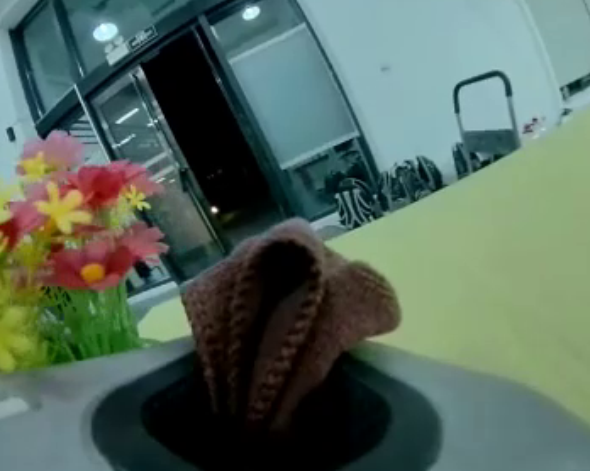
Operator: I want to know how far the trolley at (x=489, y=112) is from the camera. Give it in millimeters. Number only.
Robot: 2086
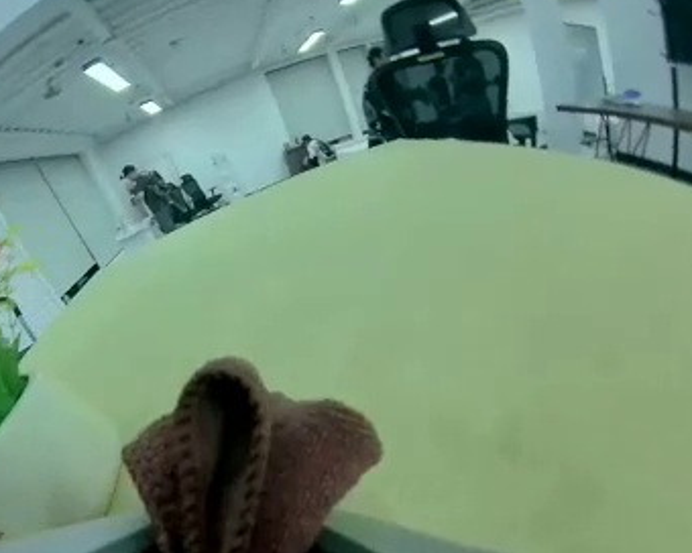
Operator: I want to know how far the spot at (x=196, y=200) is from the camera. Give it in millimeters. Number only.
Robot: 6219
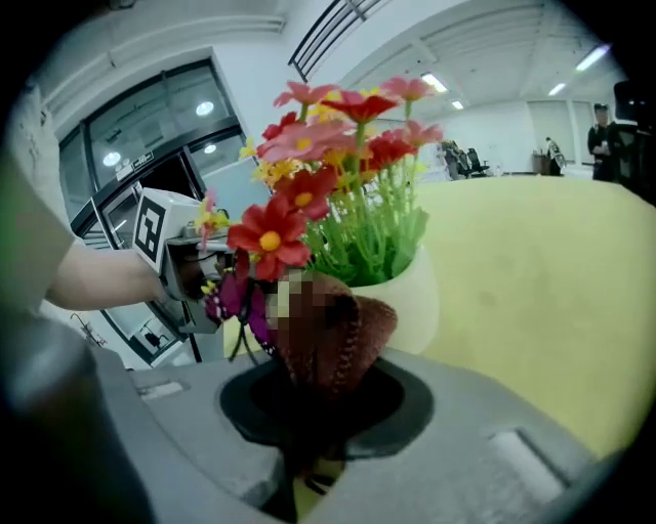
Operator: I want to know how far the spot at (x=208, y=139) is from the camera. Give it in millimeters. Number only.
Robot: 1673
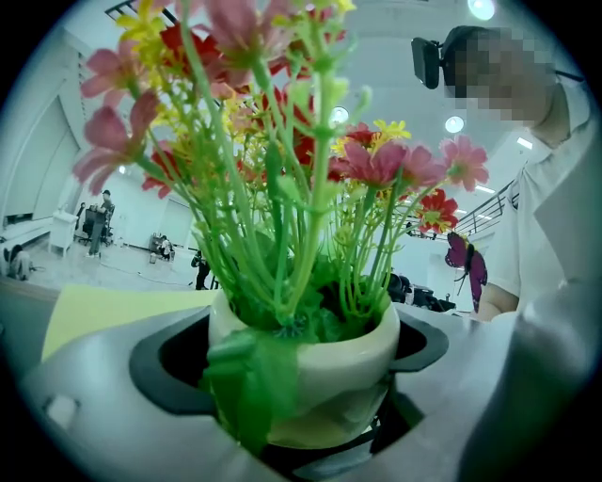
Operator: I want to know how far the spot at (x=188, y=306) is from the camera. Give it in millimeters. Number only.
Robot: 542
